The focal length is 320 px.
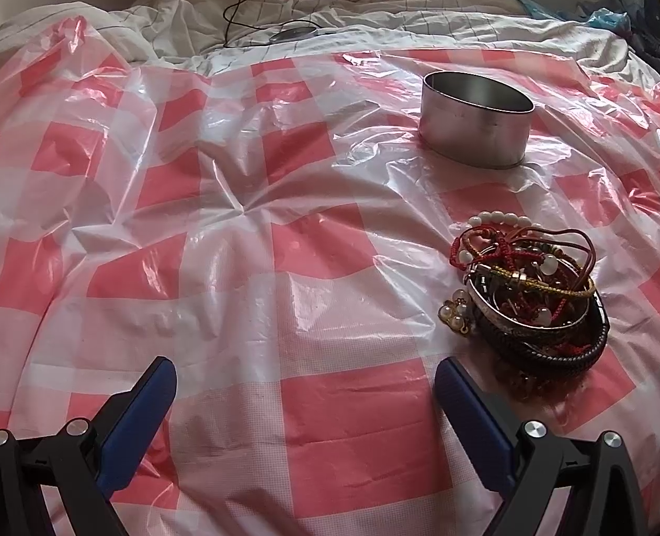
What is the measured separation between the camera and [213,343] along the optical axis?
0.137 meters

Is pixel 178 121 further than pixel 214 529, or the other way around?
pixel 178 121

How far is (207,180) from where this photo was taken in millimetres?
227

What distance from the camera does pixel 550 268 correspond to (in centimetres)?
13.1

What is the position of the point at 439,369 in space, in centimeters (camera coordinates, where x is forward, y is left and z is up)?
(11.1, -4.1, -3.7)

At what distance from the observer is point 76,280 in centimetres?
14.9

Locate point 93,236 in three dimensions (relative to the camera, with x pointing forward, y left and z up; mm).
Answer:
(179, 162, 22)

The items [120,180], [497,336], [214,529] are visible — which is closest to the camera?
[214,529]

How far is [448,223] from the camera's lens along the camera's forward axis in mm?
186

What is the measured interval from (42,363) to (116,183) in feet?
0.488

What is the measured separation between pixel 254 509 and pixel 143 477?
5.0 cm

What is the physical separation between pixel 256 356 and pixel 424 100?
22.3 cm

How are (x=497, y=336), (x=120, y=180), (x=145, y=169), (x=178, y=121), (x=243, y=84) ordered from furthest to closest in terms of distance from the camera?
(x=243, y=84) → (x=178, y=121) → (x=145, y=169) → (x=120, y=180) → (x=497, y=336)

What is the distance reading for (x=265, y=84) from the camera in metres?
0.314

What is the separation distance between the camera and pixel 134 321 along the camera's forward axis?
0.142m

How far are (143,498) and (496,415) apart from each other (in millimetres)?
133

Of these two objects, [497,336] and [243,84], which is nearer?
[497,336]

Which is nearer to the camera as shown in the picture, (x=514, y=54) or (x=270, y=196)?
(x=270, y=196)

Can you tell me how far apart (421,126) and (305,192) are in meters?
0.117

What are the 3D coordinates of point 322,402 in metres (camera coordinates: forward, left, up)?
(0.113, 0.002, -0.050)

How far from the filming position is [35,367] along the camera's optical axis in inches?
4.15

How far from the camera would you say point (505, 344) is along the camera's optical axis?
0.376 ft

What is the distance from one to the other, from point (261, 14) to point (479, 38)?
20.69 inches
